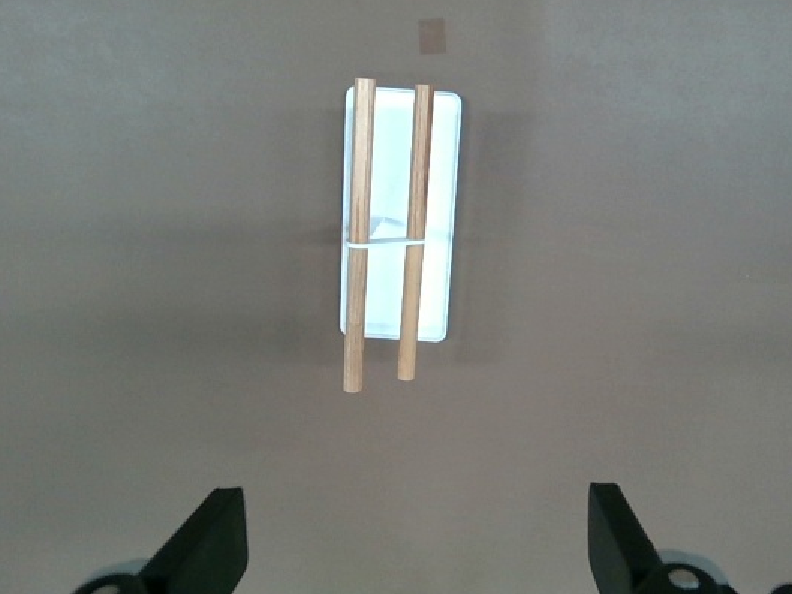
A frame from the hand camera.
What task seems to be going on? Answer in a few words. Reaching for an object
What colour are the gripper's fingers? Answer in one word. Black
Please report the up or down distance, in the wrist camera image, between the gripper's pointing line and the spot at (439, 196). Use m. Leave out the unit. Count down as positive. -0.104
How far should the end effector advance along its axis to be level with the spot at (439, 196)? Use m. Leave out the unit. 0.397
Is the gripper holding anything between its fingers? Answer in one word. No
